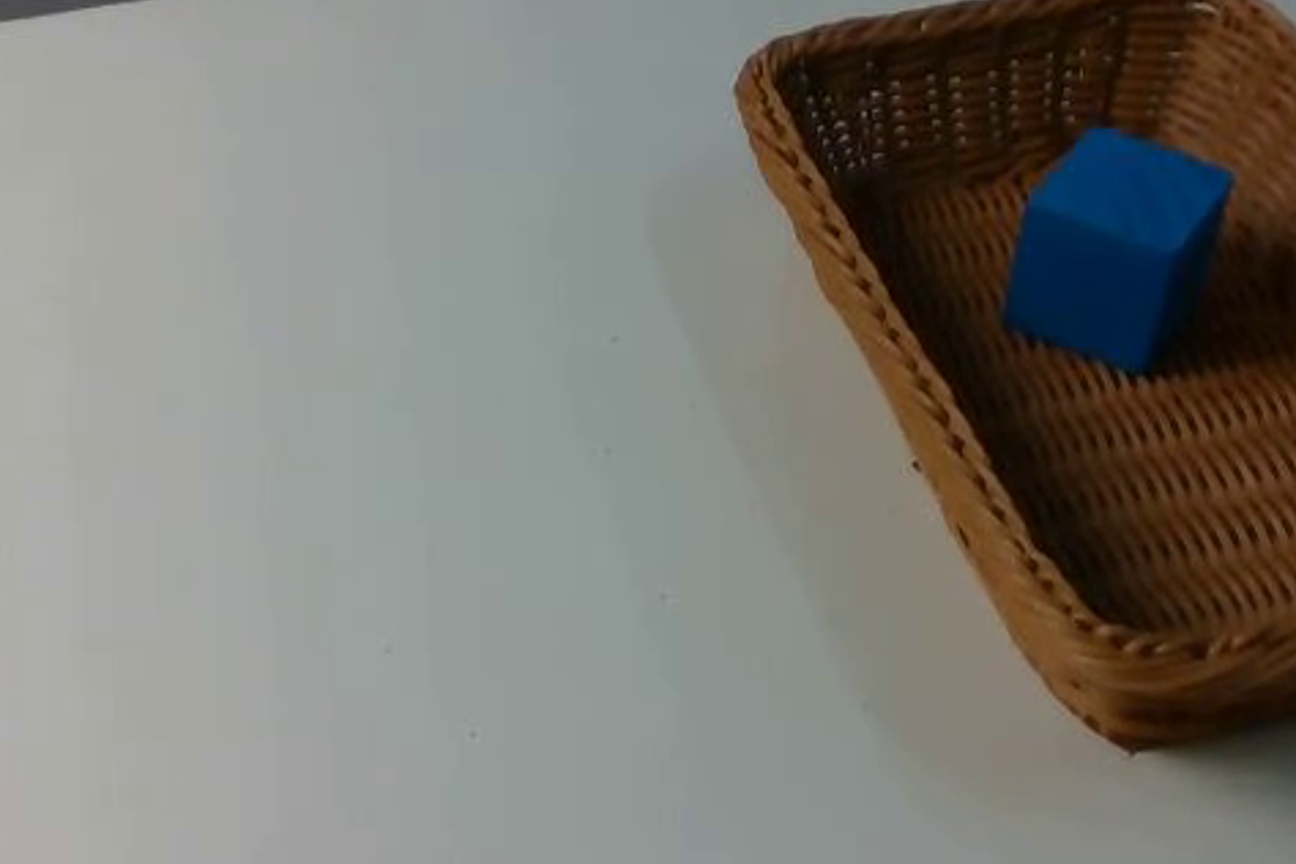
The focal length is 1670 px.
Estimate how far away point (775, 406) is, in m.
0.568
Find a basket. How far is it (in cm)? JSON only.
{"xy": [1215, 542], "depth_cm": 51.4}
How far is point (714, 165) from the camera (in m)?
0.657
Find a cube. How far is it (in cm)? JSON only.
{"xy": [1119, 233], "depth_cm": 52.9}
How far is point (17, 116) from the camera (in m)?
0.693
